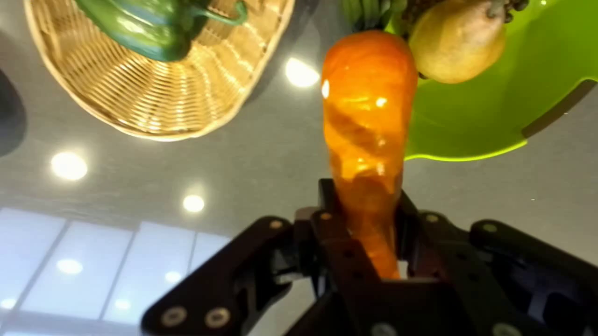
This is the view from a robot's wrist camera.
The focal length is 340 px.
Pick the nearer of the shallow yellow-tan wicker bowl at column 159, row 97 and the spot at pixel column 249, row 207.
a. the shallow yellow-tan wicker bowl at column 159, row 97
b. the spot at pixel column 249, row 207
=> a
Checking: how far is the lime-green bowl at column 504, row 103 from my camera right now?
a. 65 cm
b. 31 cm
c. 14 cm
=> b
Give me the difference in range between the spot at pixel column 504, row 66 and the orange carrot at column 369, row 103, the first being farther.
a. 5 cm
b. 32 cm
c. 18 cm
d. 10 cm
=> c
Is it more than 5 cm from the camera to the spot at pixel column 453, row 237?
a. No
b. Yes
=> b
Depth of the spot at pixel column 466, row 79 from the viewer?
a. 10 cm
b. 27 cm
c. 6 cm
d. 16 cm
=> b
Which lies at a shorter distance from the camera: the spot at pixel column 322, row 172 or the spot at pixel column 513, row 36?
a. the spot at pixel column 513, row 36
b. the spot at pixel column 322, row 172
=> a
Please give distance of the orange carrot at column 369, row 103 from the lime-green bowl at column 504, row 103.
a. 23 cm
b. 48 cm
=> a
